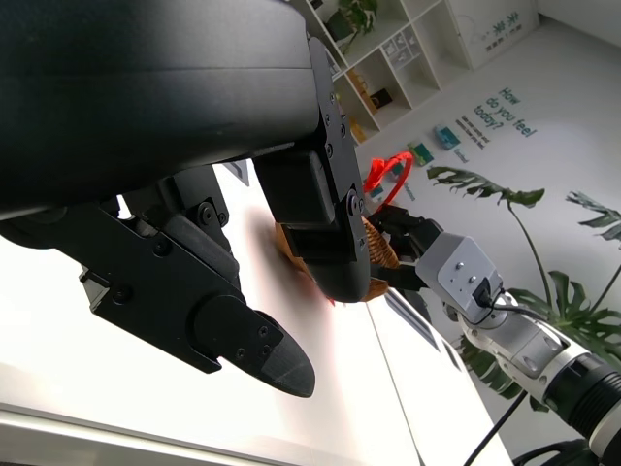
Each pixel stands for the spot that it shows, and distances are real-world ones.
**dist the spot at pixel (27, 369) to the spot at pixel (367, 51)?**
Roughly 3.26 metres

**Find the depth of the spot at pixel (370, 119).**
Roughly 3.57 metres

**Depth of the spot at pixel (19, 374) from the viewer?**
Roughly 0.19 metres

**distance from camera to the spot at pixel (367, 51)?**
Roughly 3.03 metres

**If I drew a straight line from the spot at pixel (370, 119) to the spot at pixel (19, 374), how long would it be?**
Roughly 3.62 metres

